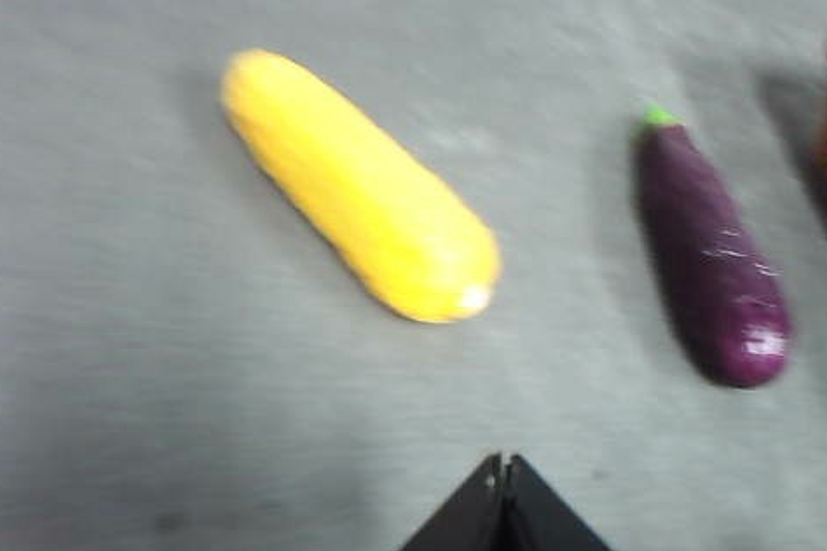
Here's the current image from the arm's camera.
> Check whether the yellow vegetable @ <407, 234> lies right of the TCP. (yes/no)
No
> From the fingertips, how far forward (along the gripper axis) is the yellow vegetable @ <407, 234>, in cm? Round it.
16 cm
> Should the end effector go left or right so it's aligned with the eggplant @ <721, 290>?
Right
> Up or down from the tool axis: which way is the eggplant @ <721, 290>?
Down
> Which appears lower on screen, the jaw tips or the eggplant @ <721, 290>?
The jaw tips
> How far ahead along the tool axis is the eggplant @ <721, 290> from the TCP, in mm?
203 mm
